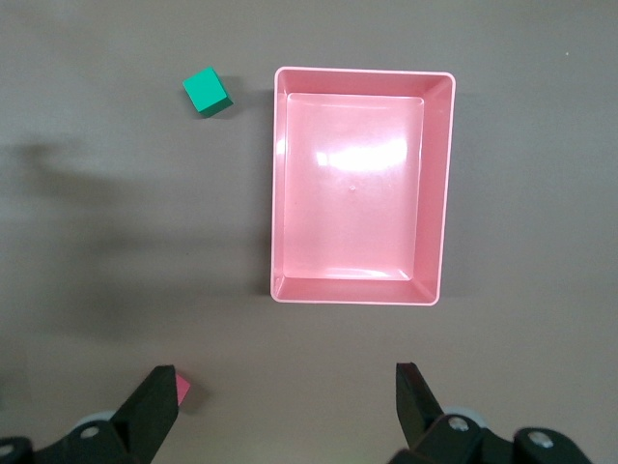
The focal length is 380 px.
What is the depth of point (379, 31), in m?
0.575
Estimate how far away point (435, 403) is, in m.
0.116
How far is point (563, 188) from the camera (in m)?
0.610
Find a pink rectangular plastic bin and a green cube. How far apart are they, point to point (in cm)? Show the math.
Pink rectangular plastic bin: pixel (363, 135), depth: about 59.9 cm
Green cube: pixel (207, 92), depth: about 53.7 cm
Offset in the image plane: about 23.9 cm
Depth offset = 59.9 - 53.7 = 6.2 cm
Total distance = sqrt(offset in the image plane^2 + depth offset^2) = sqrt(23.9^2 + 6.2^2) = 24.7 cm
